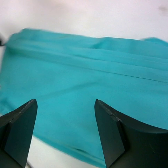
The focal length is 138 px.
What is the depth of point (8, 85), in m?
0.325
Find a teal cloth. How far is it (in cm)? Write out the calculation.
Location: (87, 80)
Endpoints: (78, 158), (87, 37)
Apparent span = √((87 − 78)² + (158 − 37)²) = 121 px
Real span ≈ 25.3 cm
Depth = focal length × real span / apparent span = 138 × 25.3 / 121 = 28.9 cm
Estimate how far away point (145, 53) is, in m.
0.249
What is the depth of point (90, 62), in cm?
27.9
